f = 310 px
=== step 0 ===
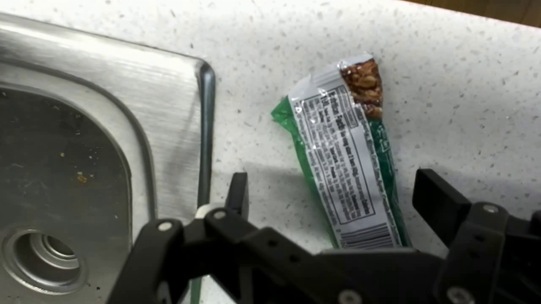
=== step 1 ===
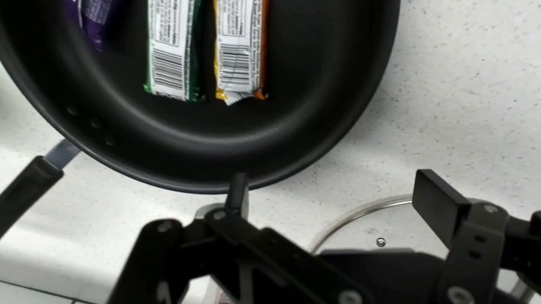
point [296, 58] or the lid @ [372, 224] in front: point [296, 58]
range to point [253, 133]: 294mm
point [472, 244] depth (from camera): 87mm
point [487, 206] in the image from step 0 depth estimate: 115mm
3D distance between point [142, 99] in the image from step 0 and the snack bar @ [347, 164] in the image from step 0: 111mm
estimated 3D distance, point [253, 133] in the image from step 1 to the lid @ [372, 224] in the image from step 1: 177mm
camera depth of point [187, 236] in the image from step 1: 108mm
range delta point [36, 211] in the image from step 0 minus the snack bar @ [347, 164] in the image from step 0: 224mm
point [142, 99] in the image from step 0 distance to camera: 163mm
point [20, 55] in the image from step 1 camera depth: 231mm
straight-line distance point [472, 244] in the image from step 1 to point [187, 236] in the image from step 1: 89mm
